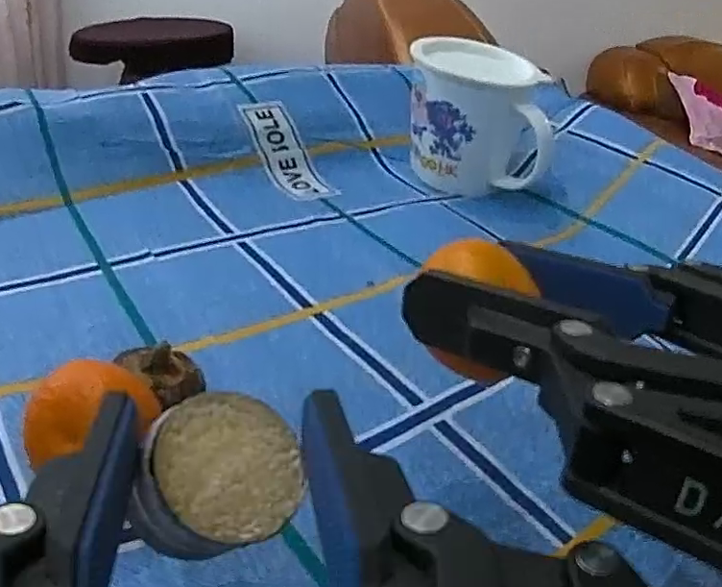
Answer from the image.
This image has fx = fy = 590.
In this picture, how far from the camera is the surface at [76, 273]? Answer: 27.3 centimetres or so.
Between the halved fruit located at [223, 482] and the dark brown fruit located at [165, 372], what's the distance? Answer: About 10.6 centimetres, straight-line.
Out of the dark brown fruit located at [165, 372] and the surface at [274, 363], which one is the farther away? Answer: The surface at [274, 363] sits farther back.
How much distance separates the camera from the halved fruit located at [223, 482]? Answer: Looks like 10.5 centimetres.
